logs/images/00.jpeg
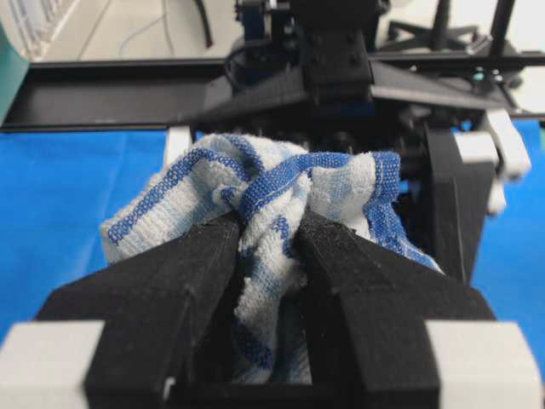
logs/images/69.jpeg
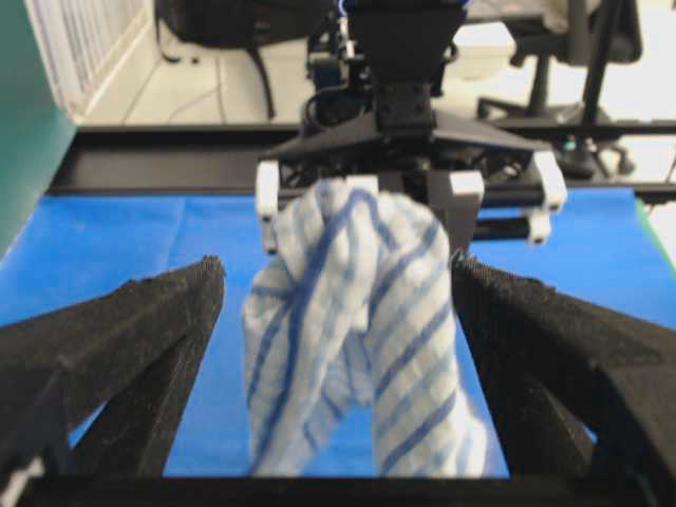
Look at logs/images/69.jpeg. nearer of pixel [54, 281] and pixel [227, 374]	pixel [227, 374]
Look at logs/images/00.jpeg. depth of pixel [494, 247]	52 cm
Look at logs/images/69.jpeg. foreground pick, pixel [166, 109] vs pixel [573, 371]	pixel [573, 371]
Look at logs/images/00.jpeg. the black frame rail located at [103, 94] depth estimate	79 cm
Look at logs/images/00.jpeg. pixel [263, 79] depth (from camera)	63 cm
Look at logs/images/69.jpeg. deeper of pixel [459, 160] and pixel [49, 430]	pixel [459, 160]
